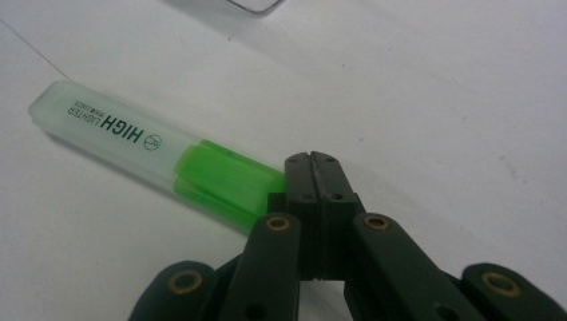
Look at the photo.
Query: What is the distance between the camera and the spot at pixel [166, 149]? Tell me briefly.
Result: The spot at pixel [166, 149] sits 11.1 centimetres from the camera.
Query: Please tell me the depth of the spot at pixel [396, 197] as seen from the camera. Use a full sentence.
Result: The camera's distance to the spot at pixel [396, 197] comes out to 11.4 centimetres.
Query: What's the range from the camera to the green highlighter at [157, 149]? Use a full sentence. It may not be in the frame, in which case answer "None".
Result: The range from the camera to the green highlighter at [157, 149] is 11.2 centimetres.
